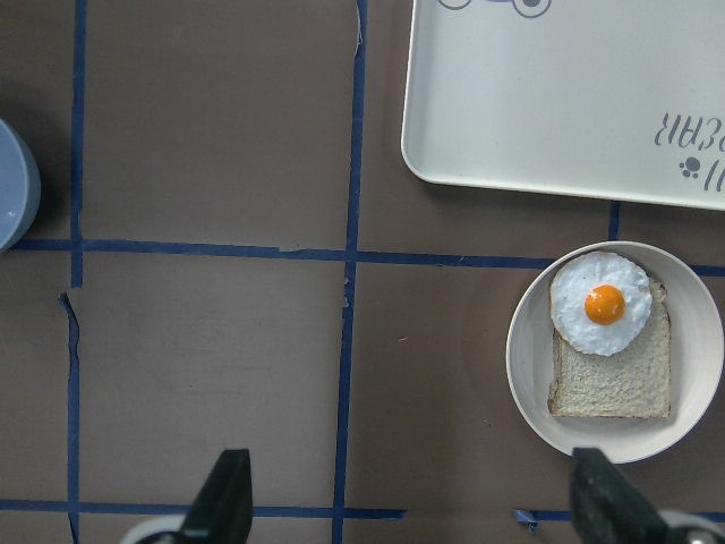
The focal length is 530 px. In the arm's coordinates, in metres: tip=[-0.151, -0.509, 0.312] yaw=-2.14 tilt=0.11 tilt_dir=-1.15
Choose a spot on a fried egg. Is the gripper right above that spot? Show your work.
Fried egg: pixel (600, 294)
Where the gripper would land: (361, 330)
Offset right in the image ≈ 0.204 m
Offset up in the image ≈ 0.031 m
Image right, in the arm's axes = (cos(yaw), sin(yaw)) = (cos(-2.14), sin(-2.14)) = (-0.539, -0.842)
Image up, in the arm's axes = (-sin(yaw), cos(yaw)) = (0.842, -0.539)
Move = offset right × image right + offset up × image up = 0.204 × (-0.539, -0.842) + 0.031 × (0.842, -0.539) = (-0.084, -0.188) m
Goal = tip + move = (-0.151, -0.509) + (-0.084, -0.188) = (-0.235, -0.697) m
Length of the move = √((-0.084)² + (-0.188)²) = 0.206 m
Lined up (within 0.02 m)? 0.206 ≥ 0.02, so no
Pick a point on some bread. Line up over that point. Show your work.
Bread: pixel (625, 384)
Where the gripper would land: (361, 330)
Offset right in the image ≈ 0.235 m
Offset up in the image ≈ -0.052 m
Image right, in the arm's axes = (cos(yaw), sin(yaw)) = (cos(-2.14), sin(-2.14)) = (-0.539, -0.842)
Image up, in the arm's axes = (-sin(yaw), cos(yaw)) = (0.842, -0.539)
Move = offset right × image right + offset up × image up = 0.235 × (-0.539, -0.842) + (-0.052) × (0.842, -0.539) = (-0.170, -0.170) m
Goal = tip + move = (-0.151, -0.509) + (-0.170, -0.170) = (-0.321, -0.679) m
Length of the move = √((-0.170)² + (-0.170)²) = 0.240 m
Lined up already (within 0.02 m)? 0.240 ≥ 0.02, so no
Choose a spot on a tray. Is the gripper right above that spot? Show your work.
Tray: pixel (562, 96)
Where the gripper would land: (361, 330)
Offset right in the image ≈ 0.183 m
Offset up in the image ≈ 0.207 m
Image right, in the arm's axes = (cos(yaw), sin(yaw)) = (cos(-2.14), sin(-2.14)) = (-0.539, -0.842)
Image up, in the arm's axes = (-sin(yaw), cos(yaw)) = (0.842, -0.539)
Move = offset right × image right + offset up × image up = 0.183 × (-0.539, -0.842) + 0.207 × (0.842, -0.539) = (0.076, -0.266) m
Goal = tip + move = (-0.151, -0.509) + (0.076, -0.266) = (-0.075, -0.775) m
Length of the move = √(0.076² + (-0.266)²) = 0.277 m
Lined up (within 0.02 m)? 0.277 ≥ 0.02, so no
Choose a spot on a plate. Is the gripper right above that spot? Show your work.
Plate: pixel (625, 439)
Where the gripper would land: (361, 330)
Offset right in the image ≈ 0.240 m
Offset up in the image ≈ -0.104 m
Image right, in the arm's axes = (cos(yaw), sin(yaw)) = (cos(-2.14), sin(-2.14)) = (-0.539, -0.842)
Image up, in the arm's axes = (-sin(yaw), cos(yaw)) = (0.842, -0.539)
Move = offset right × image right + offset up × image up = 0.240 × (-0.539, -0.842) + (-0.104) × (0.842, -0.539) = (-0.217, -0.146) m
Goal = tip + move = (-0.151, -0.509) + (-0.217, -0.146) = (-0.368, -0.655) m
Length of the move = √((-0.217)² + (-0.146)²) = 0.262 m
Lined up (within 0.02 m)? 0.262 ≥ 0.02, so no
